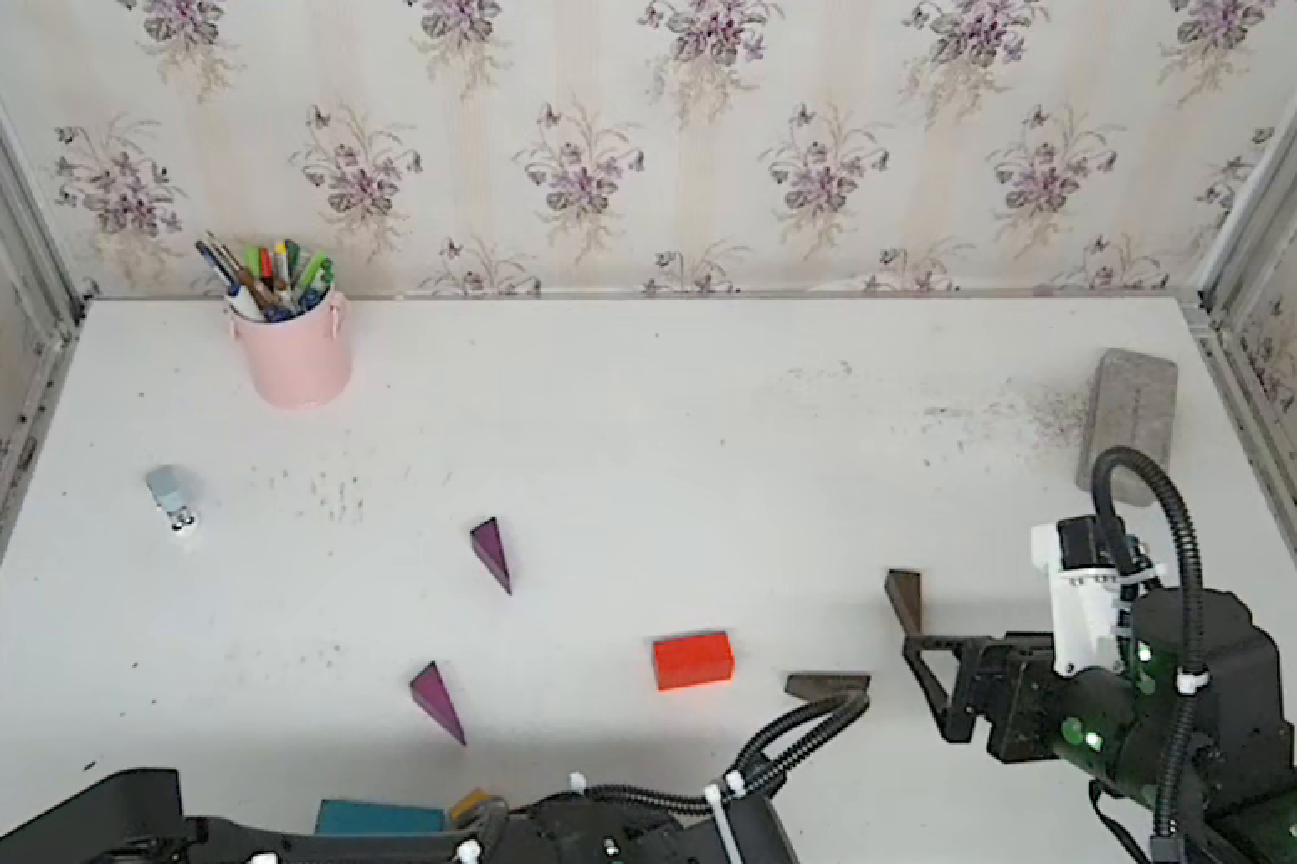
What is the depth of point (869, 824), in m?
0.888
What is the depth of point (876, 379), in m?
1.163
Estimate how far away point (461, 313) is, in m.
1.256
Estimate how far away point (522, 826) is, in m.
0.562
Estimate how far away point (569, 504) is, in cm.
108.1
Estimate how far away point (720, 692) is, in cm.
95.1
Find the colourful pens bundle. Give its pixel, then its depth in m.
(280, 280), 1.082 m
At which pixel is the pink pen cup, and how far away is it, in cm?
(295, 360), 108.2 cm
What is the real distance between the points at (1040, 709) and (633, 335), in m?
0.609
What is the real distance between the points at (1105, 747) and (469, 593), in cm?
52.0
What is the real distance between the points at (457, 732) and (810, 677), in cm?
27.2
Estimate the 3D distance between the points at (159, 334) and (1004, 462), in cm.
81.3
